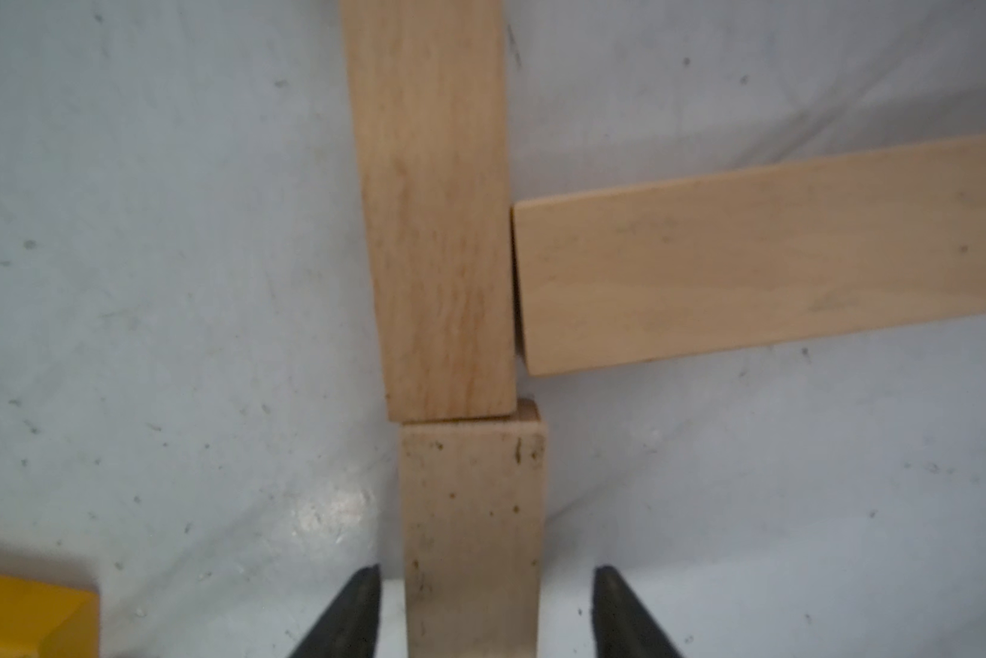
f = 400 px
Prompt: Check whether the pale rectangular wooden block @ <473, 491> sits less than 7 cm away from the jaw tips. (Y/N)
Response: Y

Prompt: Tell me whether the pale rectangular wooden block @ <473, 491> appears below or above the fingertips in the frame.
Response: above

